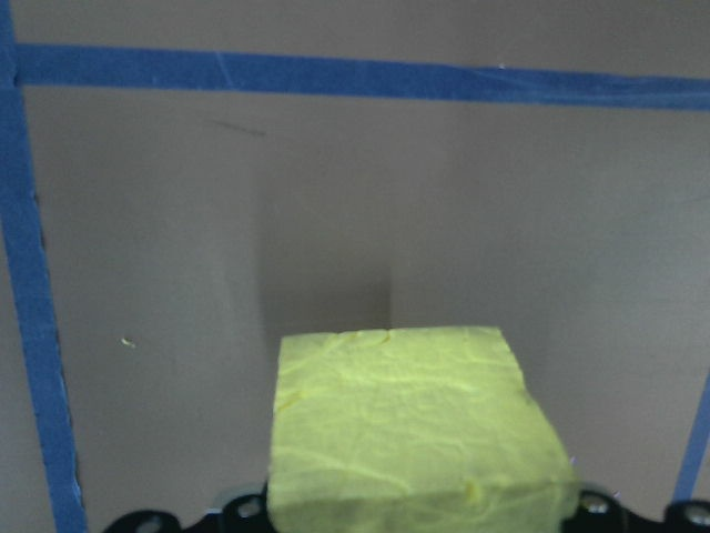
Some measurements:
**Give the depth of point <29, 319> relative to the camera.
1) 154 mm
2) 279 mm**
1

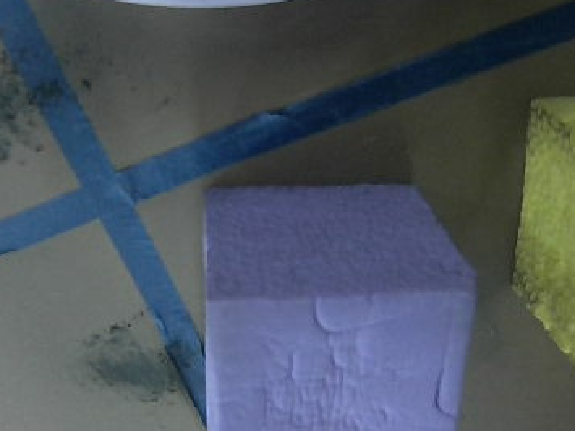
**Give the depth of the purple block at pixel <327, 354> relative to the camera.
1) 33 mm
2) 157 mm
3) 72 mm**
2

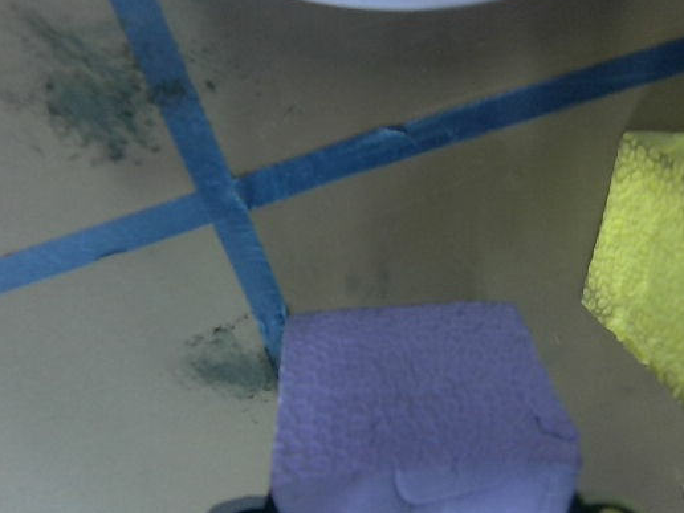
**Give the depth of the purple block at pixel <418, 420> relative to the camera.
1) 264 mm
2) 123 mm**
2

